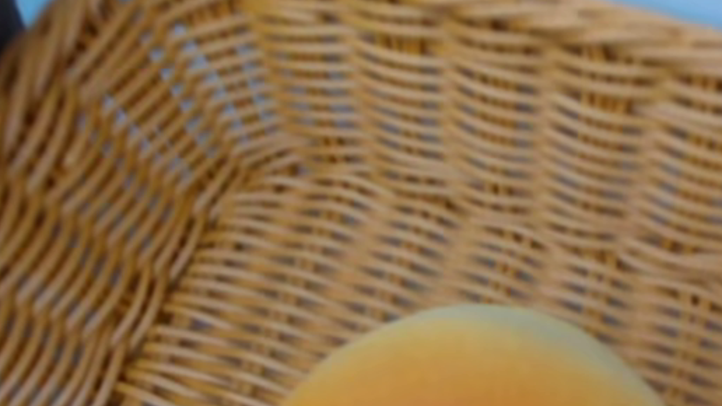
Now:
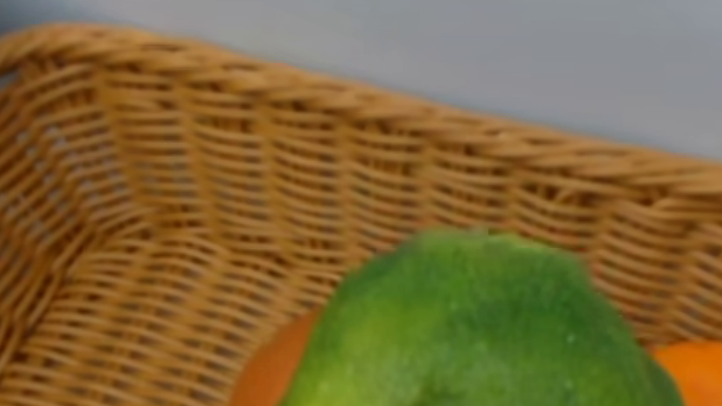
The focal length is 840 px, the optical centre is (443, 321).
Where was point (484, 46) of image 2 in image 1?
out of view
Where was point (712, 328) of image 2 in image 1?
out of view
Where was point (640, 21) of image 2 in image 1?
out of view
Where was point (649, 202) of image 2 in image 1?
out of view
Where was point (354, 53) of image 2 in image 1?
out of view
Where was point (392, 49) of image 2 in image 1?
out of view
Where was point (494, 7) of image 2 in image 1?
out of view
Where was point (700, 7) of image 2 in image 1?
out of view
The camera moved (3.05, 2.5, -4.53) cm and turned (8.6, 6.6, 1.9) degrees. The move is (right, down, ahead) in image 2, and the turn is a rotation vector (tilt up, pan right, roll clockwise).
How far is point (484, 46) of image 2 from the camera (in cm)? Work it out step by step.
Same point in image 1: out of view, so can't triangulate
Depth: about 24.8 cm
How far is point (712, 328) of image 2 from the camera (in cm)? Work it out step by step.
Same point in image 1: out of view, so can't triangulate
Depth: about 27.3 cm
